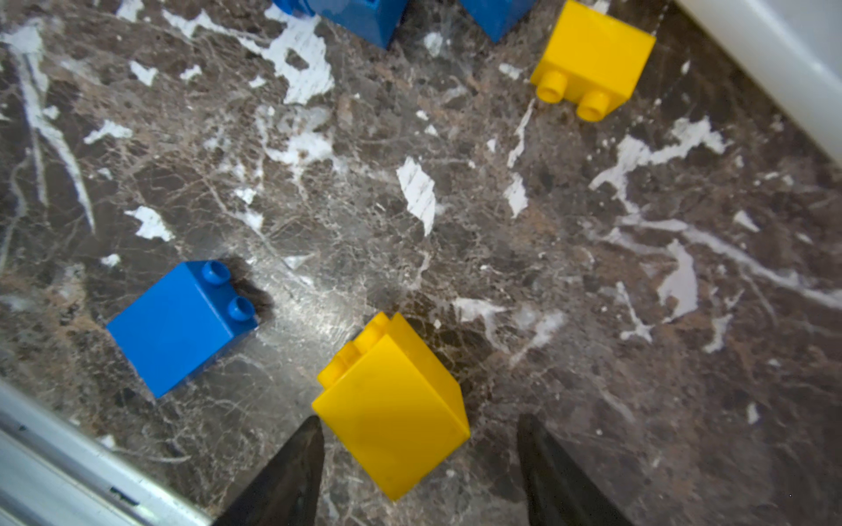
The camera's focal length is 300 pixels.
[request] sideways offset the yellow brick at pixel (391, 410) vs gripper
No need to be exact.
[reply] 7 mm left
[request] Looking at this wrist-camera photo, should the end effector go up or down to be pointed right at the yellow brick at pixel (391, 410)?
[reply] Up
